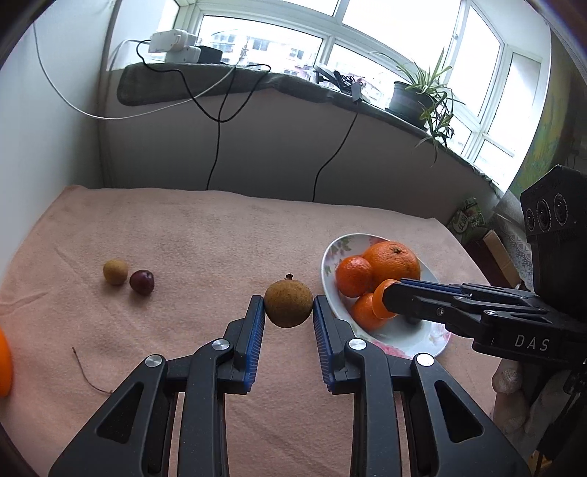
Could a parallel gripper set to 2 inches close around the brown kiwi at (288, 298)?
Yes

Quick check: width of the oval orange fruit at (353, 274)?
1.4 inches

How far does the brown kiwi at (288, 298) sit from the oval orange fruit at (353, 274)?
4.4 inches

